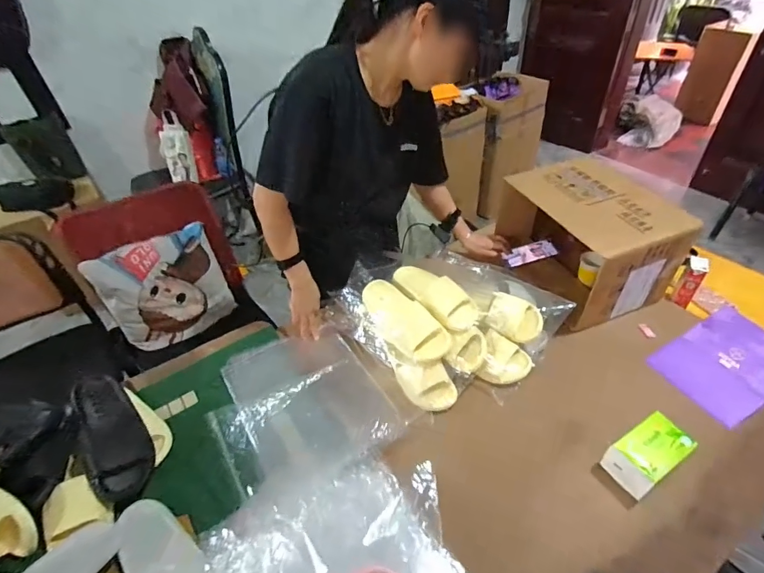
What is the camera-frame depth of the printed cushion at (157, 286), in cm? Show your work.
Edge pixels: (107, 310), (218, 261)
Physical span across the view ≈ 40.0 cm
Span in pixels = √((218 − 107)² + (310 − 261)²) = 121 px
Focal length ≈ 410 px
Distance from the camera = focal length × physical span / span in pixels = 410 × 40.0 / 121 = 135.5 cm
